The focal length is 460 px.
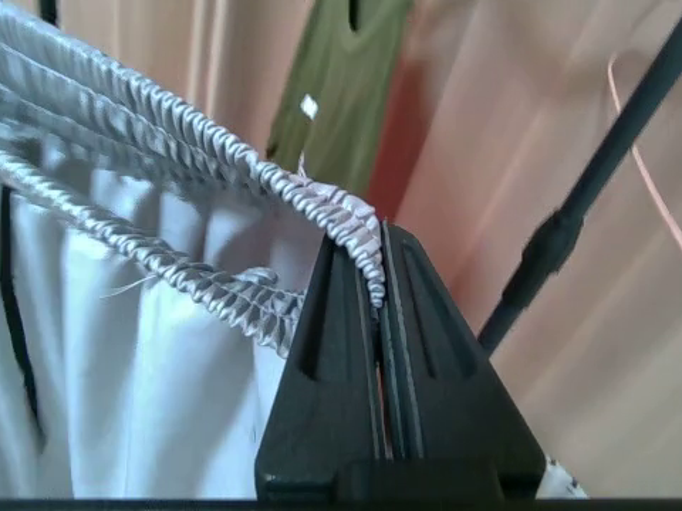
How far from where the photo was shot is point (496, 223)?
63.8cm

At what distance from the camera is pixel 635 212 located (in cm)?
55.5

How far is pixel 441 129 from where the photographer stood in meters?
0.611

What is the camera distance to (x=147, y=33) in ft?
2.192

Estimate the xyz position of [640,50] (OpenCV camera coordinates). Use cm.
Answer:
(30.6, -21.0, 47.4)

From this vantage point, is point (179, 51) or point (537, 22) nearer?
point (537, 22)

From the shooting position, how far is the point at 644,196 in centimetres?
54.0

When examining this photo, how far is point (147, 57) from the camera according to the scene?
69.2 centimetres

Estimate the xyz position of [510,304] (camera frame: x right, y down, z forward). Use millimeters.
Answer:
(153, 45, 419)

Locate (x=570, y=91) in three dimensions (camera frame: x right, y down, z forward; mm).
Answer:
(256, -183, 518)

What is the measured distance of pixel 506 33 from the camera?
520mm

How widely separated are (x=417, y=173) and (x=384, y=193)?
0.222 ft

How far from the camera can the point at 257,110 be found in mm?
725

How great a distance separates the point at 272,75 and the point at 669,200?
545 millimetres

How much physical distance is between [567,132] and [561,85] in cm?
5.5

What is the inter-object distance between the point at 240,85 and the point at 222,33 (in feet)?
0.252

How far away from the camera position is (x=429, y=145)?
628mm

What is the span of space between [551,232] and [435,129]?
287 mm

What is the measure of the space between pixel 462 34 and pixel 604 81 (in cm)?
16.5
